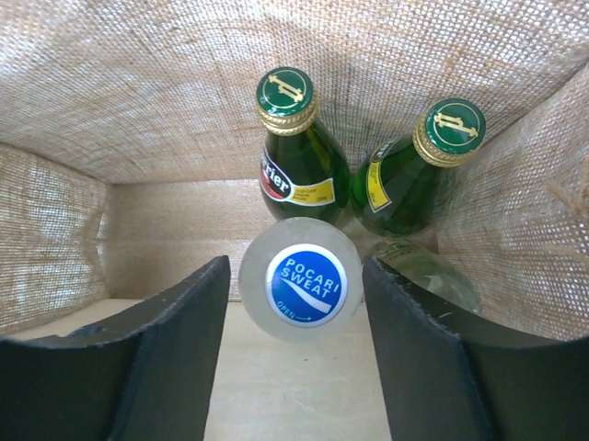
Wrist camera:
What depth does the camera see the cap at <287, 106> at? Answer: The distance between the camera and the cap at <287, 106> comes out to 15.4 centimetres.
How far apart sideways are the gripper tips and the cap at <287, 106>, and in what direction? Answer: Compared with the fingertips, the cap at <287, 106> sits off to the side by 0.3 centimetres to the left.
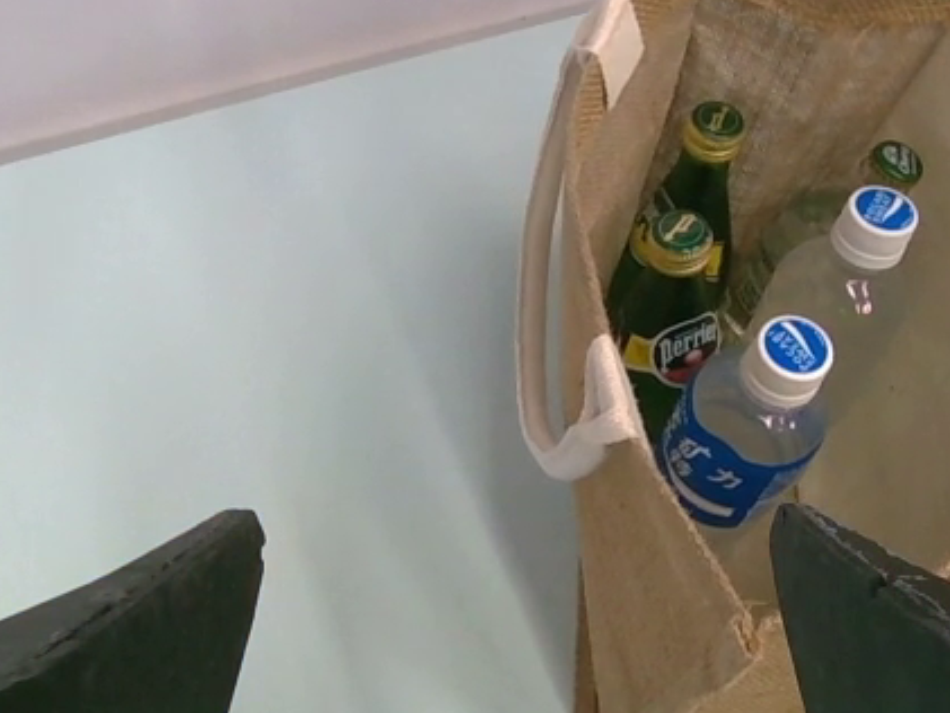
What depth does the camera see the cap at <874, 226> at? Answer: The distance between the camera and the cap at <874, 226> comes out to 36.4 centimetres.
How far apart sideways are the gripper tips and the cap at <874, 226>, and in what direction? Answer: Compared with the fingertips, the cap at <874, 226> sits off to the side by 14.8 centimetres to the right.
